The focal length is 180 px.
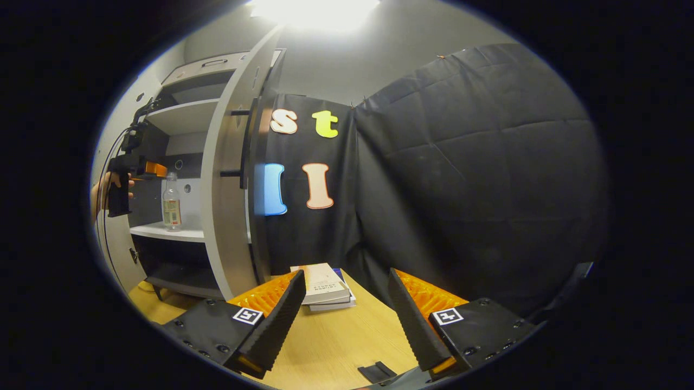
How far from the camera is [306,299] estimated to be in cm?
47.1

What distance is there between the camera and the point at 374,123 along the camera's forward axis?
39.72 inches

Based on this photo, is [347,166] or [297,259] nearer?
[297,259]

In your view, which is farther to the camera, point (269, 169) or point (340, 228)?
point (340, 228)

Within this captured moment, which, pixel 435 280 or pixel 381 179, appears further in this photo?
pixel 381 179

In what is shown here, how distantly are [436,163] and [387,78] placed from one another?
1.24 m

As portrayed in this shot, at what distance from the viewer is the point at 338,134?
1.14 m

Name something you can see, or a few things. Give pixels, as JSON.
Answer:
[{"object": "bottle", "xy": [171, 205]}, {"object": "wooden tabletop", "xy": [325, 347]}, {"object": "cabinet", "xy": [227, 189]}]

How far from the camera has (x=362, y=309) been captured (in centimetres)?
51.7

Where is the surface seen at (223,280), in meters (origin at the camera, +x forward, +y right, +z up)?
(0.152, -0.154, -0.115)

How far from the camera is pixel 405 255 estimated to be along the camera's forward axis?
787 millimetres

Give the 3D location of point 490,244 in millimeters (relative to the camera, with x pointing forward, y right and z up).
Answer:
(457, 538, -190)

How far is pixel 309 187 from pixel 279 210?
0.25 meters

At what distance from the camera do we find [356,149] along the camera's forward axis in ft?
3.82

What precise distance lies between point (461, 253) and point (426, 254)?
0.17 meters

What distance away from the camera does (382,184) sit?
94.9 cm

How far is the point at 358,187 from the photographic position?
1.11 m

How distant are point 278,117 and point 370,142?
0.61m
